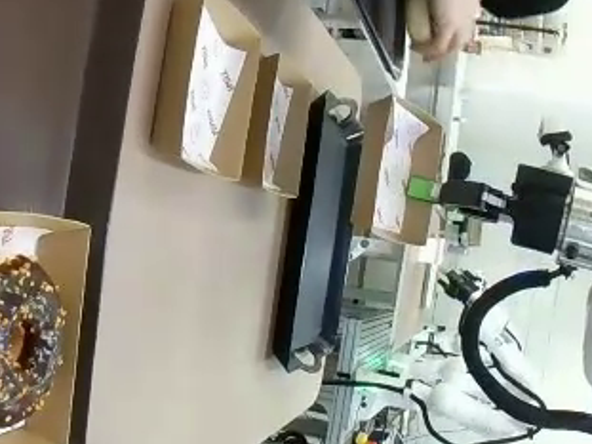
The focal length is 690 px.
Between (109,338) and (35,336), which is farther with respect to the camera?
(109,338)

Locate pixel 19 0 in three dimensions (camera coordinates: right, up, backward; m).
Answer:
(-0.156, 0.132, -0.364)

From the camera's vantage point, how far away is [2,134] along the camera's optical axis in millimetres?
366

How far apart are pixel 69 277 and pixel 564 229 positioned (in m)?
0.53

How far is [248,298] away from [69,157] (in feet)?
1.32

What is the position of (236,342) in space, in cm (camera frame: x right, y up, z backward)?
(-6.7, -13.6, -77.7)

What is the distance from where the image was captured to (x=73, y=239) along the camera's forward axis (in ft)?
1.31

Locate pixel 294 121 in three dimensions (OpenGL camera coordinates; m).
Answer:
(-0.002, 0.126, -0.851)

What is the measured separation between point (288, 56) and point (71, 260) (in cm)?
49.3

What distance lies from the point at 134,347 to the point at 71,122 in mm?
209

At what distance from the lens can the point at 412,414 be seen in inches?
113.62

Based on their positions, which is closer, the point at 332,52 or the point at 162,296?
the point at 162,296

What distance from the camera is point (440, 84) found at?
3966 millimetres

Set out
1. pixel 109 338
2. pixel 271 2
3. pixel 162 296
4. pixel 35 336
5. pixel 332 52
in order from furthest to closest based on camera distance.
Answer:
pixel 332 52, pixel 271 2, pixel 162 296, pixel 109 338, pixel 35 336

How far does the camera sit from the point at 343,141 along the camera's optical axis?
108.7 centimetres

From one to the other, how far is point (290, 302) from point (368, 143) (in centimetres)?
32.6

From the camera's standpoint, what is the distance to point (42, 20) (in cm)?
38.6

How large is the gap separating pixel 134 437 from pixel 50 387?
20.8 centimetres

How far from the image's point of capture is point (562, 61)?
4.37m

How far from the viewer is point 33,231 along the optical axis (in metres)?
0.38

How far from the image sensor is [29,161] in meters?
0.39

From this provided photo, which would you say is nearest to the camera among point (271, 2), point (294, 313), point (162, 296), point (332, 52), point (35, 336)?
point (35, 336)
